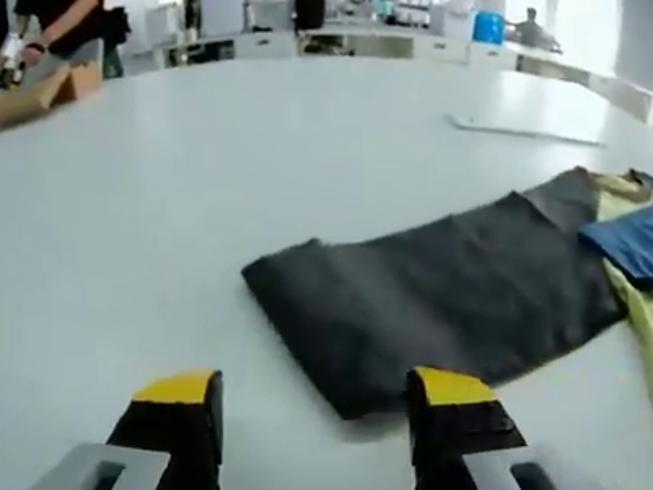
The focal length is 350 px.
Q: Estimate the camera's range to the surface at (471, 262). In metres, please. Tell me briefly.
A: From the lens, the surface at (471, 262) is about 0.199 metres away.
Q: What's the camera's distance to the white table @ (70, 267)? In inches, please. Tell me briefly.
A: Along the camera's viewing axis, the white table @ (70, 267) is 7.7 inches out.
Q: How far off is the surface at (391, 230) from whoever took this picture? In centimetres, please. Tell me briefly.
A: The surface at (391, 230) sits 23.0 centimetres from the camera.
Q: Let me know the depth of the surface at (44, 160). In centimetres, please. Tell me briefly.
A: The distance from the camera to the surface at (44, 160) is 36.3 centimetres.
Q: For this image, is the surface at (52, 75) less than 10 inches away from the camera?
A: no
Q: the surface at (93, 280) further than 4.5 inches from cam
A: yes
